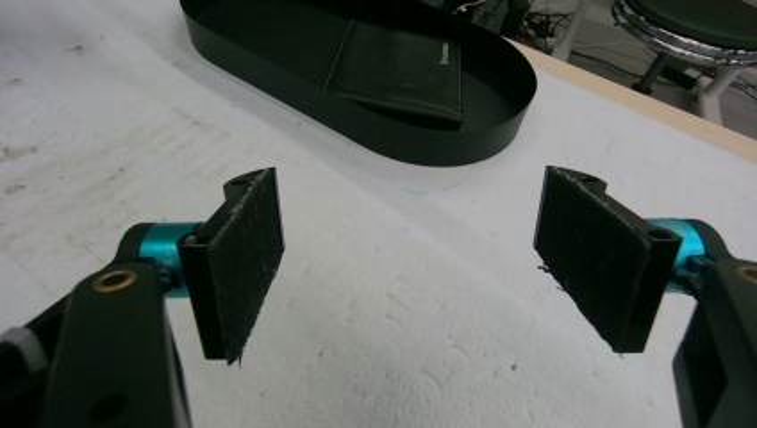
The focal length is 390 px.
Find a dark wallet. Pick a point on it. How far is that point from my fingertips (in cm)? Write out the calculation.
Where the fingertips would meet: at (408, 236), depth ≈ 11.2 cm
Dark wallet: at (395, 70), depth ≈ 28.9 cm
Forward = object depth − fingertip depth = 28.9 − 11.2 = 17.7 cm
Right of the fingertips ≈ 0.4 cm
Down from the fingertips ≈ -11.3 cm
Distance = √(forward² + right² + down²) = √(17.7² + 0.4² + (-11.3)²) = 21.0 cm
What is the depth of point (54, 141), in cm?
23.3
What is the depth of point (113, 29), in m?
0.317
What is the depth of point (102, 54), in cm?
29.4
